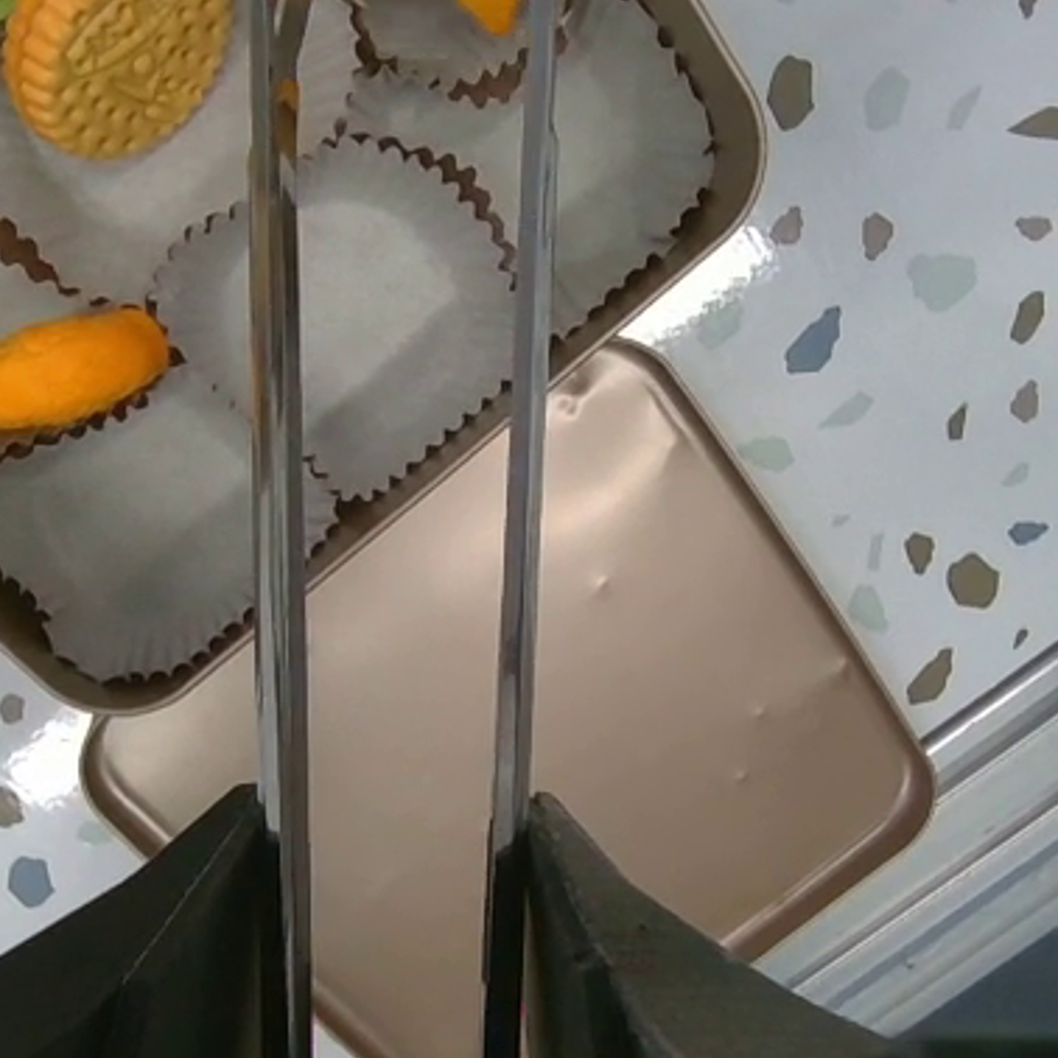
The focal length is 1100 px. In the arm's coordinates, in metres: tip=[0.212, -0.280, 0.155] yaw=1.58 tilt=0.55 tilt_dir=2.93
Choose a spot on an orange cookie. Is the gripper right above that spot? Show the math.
Orange cookie: at (121, 29)
Going straight down, the gripper lands at: (341, 555)
Gap right in the image ≈ -0.041 m
Gap up in the image ≈ 0.113 m
Image right, in the arm's axes = (cos(yaw), sin(yaw)) = (cos(1.58), sin(1.58)) = (-0.009, 1.000)
Image up, in the arm's axes = (-sin(yaw), cos(yaw)) = (-1.000, -0.009)
Move = gap right × image right + gap up × image up = -0.041 × (-0.009, 1.000) + 0.113 × (-1.000, -0.009) = (-0.113, -0.042) m
Goal = tip + move = (0.212, -0.280) + (-0.113, -0.042) = (0.099, -0.322) m
Distance to move = √((-0.113)² + (-0.042)²) = 0.121 m
Lined up (within 0.02 m)? 0.121 ≥ 0.02, so no
